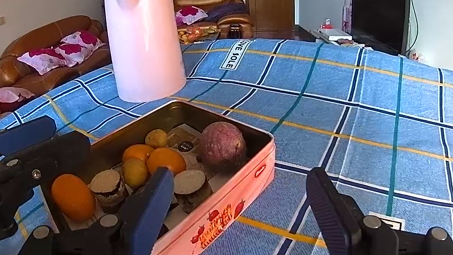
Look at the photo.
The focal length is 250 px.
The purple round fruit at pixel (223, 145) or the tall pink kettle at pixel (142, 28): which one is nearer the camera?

the purple round fruit

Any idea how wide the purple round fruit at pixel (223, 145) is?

around 4.3 cm

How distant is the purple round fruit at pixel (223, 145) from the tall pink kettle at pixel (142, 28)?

around 25.9 cm

